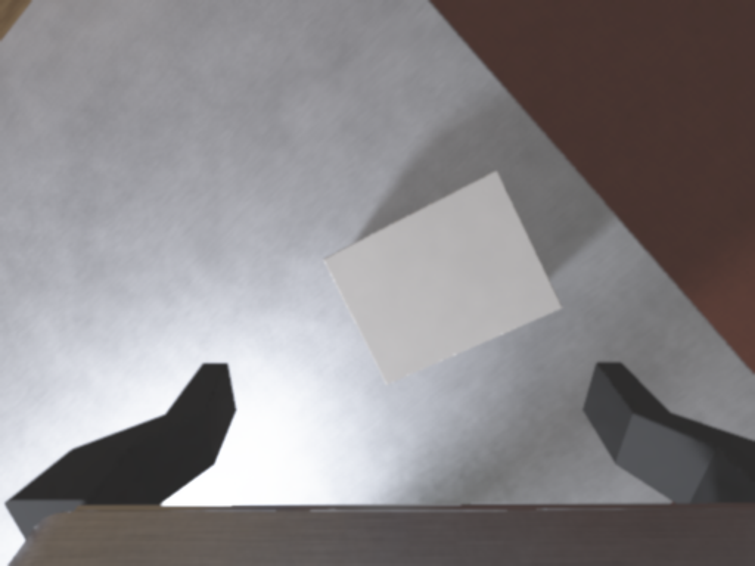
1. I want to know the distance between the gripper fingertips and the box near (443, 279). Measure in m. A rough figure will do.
0.22 m
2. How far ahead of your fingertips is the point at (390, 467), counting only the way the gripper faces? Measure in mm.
226 mm
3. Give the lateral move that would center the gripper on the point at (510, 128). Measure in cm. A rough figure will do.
Right 12 cm
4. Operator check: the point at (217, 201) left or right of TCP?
Left
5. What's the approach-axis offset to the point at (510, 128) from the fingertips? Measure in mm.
325 mm
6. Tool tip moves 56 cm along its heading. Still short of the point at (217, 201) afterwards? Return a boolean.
False
